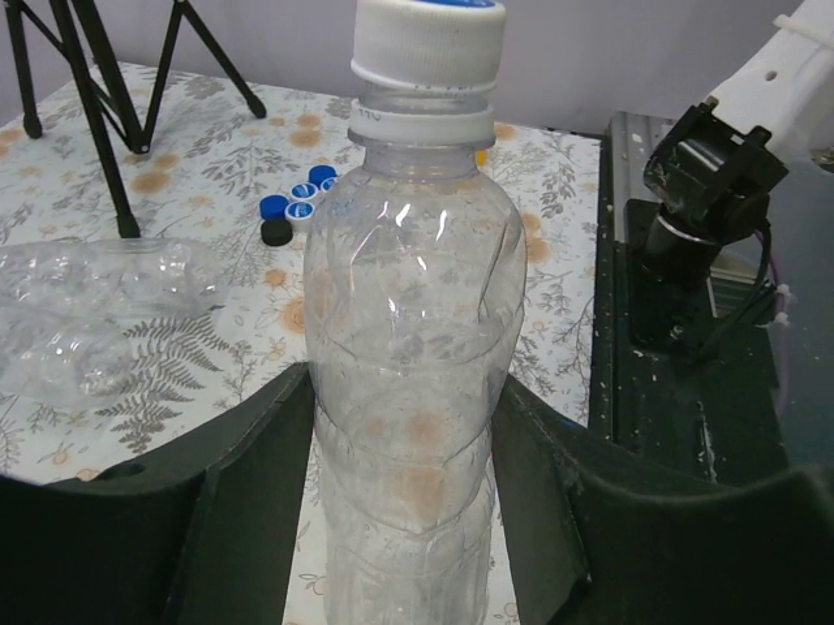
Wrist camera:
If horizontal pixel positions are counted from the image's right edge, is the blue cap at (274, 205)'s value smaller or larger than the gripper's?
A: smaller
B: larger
B: larger
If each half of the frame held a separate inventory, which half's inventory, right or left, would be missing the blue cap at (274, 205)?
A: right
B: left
A: right
